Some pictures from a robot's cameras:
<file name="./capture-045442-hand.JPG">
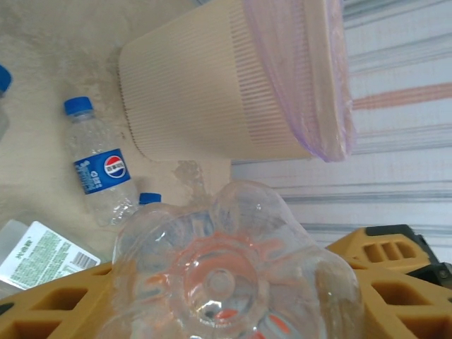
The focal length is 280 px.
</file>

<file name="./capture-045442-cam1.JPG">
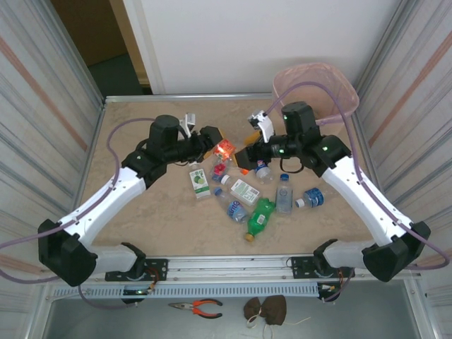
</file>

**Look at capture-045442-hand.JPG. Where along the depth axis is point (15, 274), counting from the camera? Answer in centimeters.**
Around 24.3 centimetres.

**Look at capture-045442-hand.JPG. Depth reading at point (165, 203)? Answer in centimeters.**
Around 48.7 centimetres.

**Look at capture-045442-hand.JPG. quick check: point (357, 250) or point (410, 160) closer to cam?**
Point (357, 250).

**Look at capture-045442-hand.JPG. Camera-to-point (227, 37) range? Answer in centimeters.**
Around 31.2 centimetres.

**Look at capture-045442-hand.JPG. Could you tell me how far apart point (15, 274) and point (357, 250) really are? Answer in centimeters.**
Around 28.0 centimetres.

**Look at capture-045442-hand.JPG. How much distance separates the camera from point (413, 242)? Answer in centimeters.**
Around 16.2 centimetres.

